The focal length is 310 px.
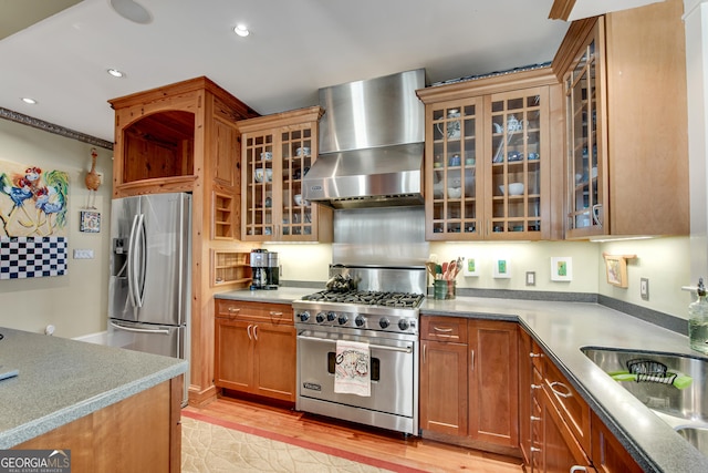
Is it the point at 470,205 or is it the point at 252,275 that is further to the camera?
the point at 252,275

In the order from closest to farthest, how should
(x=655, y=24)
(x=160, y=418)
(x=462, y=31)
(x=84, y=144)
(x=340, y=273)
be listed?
(x=160, y=418), (x=655, y=24), (x=462, y=31), (x=340, y=273), (x=84, y=144)

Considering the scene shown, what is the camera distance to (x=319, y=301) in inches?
92.1

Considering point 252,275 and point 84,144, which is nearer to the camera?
point 252,275

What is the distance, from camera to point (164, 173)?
3.62 metres

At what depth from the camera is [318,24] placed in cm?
193

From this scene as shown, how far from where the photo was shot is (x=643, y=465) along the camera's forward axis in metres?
0.65

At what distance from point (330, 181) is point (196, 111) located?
1342 millimetres

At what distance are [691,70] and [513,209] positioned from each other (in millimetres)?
1101

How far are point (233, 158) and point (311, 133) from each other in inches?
31.9

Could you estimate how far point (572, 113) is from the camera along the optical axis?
192 centimetres

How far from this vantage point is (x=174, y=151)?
3.71 m

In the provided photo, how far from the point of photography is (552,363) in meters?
1.30

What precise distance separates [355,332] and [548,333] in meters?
1.18

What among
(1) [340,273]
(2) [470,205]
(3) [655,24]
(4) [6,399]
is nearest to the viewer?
(4) [6,399]

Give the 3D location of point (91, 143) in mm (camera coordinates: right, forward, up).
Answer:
(-3283, 3893, 1161)

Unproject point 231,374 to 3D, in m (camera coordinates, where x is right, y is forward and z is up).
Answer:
(-1.04, 2.66, -1.18)

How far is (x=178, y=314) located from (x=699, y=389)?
3.10m

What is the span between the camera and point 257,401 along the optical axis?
8.77 ft

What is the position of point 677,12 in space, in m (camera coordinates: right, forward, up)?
(1.45, 1.39, 1.00)

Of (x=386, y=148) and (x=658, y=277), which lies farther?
(x=386, y=148)

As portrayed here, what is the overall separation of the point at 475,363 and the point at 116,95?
12.2 ft

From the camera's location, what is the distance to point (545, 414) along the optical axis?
1408 mm
